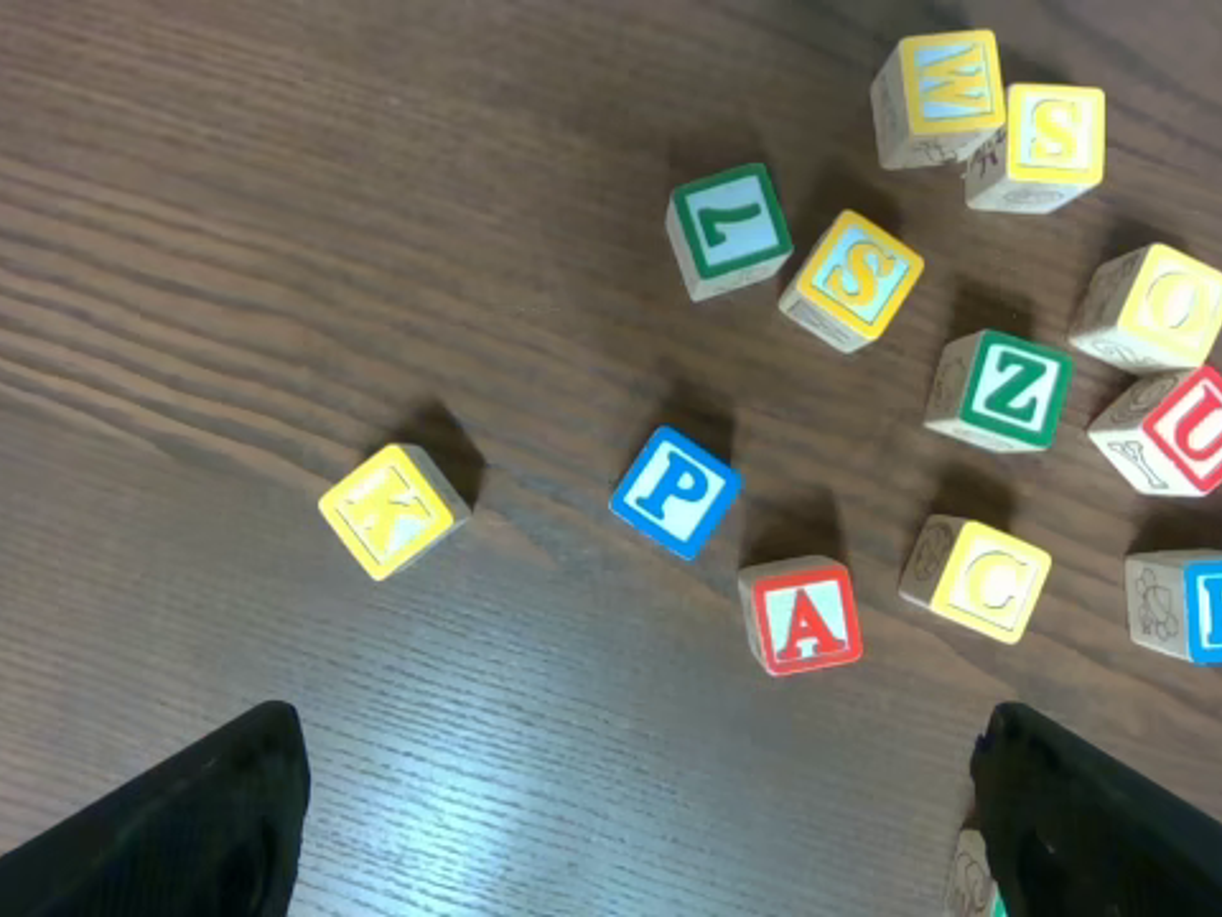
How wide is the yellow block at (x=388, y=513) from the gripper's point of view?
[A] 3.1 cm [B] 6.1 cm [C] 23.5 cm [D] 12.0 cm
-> A
